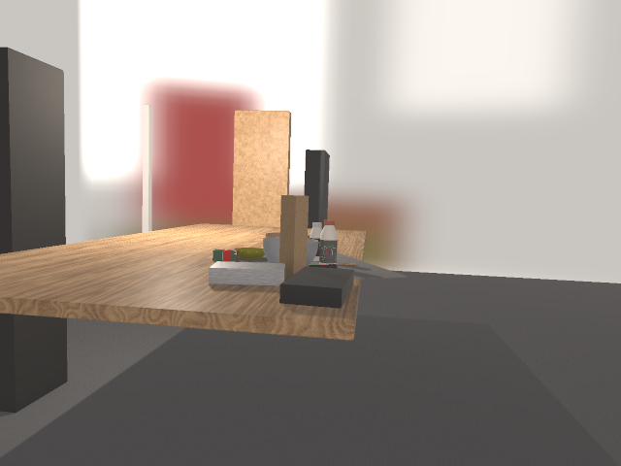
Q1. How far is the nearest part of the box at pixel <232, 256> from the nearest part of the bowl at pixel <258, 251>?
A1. 1.7 centimeters

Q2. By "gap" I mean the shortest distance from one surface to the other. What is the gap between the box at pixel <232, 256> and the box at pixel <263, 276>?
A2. 23.2 centimeters

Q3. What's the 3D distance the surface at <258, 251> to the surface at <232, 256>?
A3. 8.4 centimeters

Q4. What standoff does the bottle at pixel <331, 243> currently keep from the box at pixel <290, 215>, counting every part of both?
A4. 13.6 centimeters

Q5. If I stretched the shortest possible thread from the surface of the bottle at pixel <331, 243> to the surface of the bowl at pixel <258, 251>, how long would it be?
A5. 19.3 centimeters

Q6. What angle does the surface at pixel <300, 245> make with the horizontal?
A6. 90 degrees

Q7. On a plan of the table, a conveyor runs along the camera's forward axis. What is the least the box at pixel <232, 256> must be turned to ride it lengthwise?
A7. 88 degrees

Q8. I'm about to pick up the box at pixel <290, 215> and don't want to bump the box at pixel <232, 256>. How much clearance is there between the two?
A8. 23.3 centimeters

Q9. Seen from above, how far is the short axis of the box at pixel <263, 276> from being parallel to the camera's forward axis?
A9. 1 degree

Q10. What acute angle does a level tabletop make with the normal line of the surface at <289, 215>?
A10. 0 degrees

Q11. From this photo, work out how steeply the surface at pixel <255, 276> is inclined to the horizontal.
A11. 90 degrees

